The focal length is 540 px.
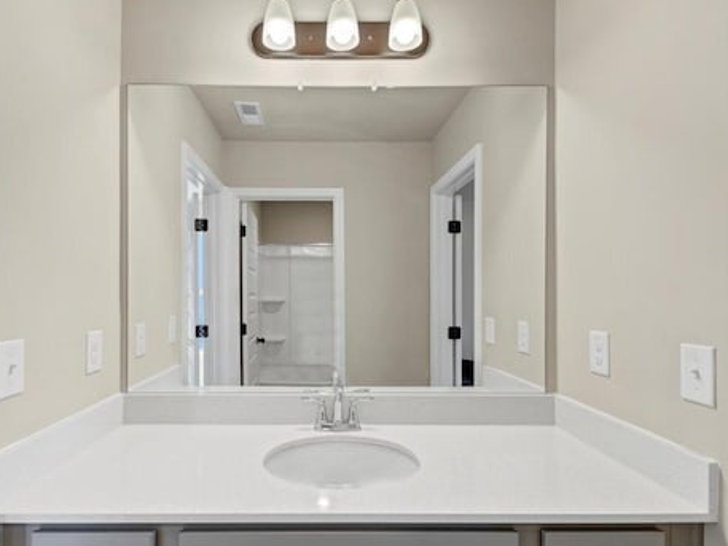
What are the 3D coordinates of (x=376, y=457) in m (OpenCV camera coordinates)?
(0.03, 0.53, 1.57)

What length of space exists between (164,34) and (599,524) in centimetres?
179

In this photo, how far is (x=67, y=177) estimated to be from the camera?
4.43 feet

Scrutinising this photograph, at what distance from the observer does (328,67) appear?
1773 millimetres

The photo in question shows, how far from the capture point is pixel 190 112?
1745mm

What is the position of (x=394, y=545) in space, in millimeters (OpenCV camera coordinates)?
(59, 550, 1095)

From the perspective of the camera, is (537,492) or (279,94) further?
(279,94)

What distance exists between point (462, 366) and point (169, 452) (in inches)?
37.0

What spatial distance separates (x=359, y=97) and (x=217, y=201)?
1.89 ft

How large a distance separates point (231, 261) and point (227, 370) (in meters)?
0.36

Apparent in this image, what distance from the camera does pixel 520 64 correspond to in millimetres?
1802

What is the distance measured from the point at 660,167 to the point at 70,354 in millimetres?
1483

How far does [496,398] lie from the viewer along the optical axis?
5.78 feet

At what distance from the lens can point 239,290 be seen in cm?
178

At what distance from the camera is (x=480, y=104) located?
5.89ft

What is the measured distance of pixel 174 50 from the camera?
1.72 meters

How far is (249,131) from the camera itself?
69.9 inches

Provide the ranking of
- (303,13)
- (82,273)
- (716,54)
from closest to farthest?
(716,54) → (82,273) → (303,13)

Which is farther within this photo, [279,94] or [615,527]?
[279,94]

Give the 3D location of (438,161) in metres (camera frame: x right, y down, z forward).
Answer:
(0.24, -0.37, 1.83)

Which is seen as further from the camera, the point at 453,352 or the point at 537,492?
the point at 453,352

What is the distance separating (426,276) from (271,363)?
585 mm

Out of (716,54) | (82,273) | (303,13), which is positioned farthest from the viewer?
(303,13)
